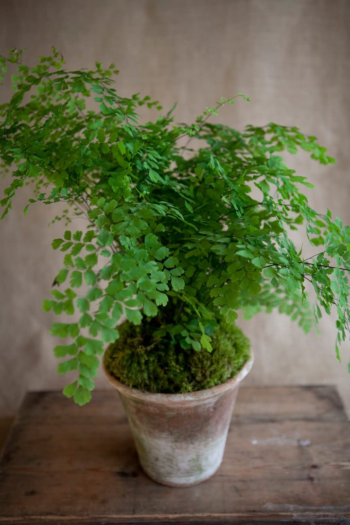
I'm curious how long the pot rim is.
125 millimetres, roughly.
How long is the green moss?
Maybe 142 millimetres.
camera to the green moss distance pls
Maybe 606 millimetres.
